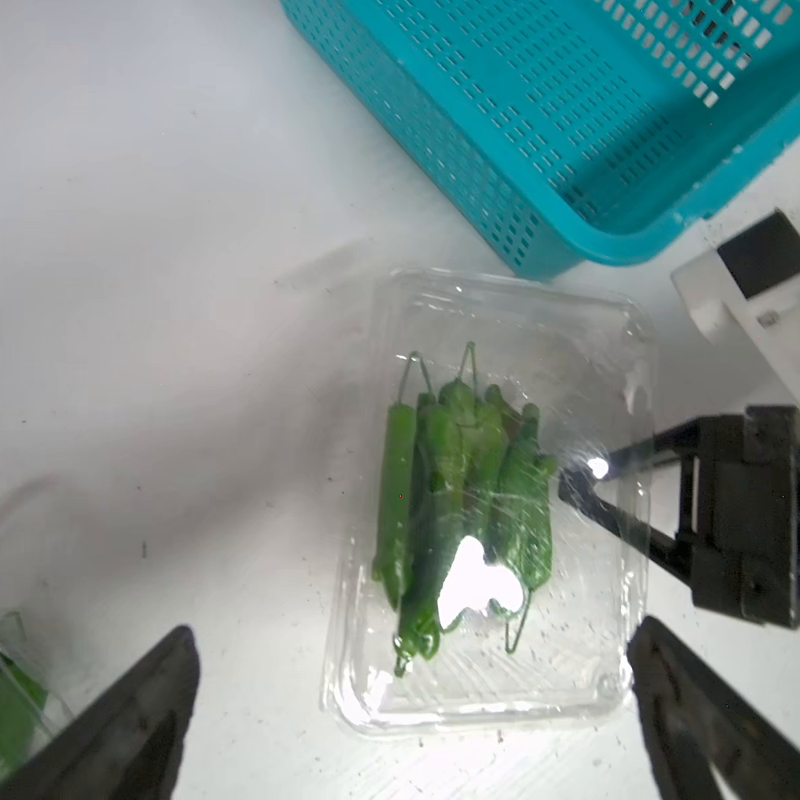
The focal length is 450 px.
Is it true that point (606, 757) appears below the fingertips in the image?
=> Yes.
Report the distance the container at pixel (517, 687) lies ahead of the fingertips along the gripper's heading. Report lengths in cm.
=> The container at pixel (517, 687): 8.8 centimeters.
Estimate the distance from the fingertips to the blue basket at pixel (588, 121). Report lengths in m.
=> 0.366 meters from the fingertips.
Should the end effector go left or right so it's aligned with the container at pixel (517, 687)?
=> From what I can see, right.
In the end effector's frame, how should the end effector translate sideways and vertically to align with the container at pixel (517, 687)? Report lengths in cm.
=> Move 6.1 centimeters right and 15.7 centimeters down.
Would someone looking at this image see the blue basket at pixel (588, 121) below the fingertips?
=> No.
